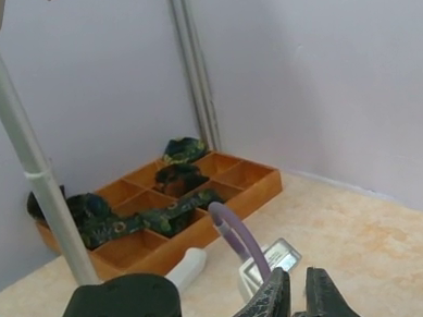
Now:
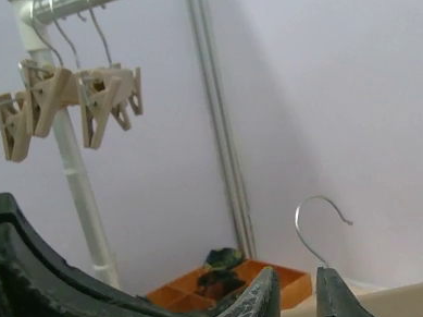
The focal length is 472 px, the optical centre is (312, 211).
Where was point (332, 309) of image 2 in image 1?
on the gripper
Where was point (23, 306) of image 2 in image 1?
moved
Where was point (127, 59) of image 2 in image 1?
out of view
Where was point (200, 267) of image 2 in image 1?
[159, 159]
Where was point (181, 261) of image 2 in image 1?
[135, 149]
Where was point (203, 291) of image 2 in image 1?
[163, 188]
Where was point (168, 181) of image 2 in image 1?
[116, 60]
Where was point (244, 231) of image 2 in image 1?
[206, 118]
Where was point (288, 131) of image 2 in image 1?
[257, 4]
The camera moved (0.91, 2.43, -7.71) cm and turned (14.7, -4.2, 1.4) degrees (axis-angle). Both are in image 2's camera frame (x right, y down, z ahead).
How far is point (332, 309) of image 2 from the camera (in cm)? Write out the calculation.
Same point in image 1: it moves with the camera, so can't triangulate
Estimated depth: about 10.6 cm
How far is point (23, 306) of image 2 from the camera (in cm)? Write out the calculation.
Same point in image 1: it moved, so can't triangulate
Estimated depth: about 16.4 cm
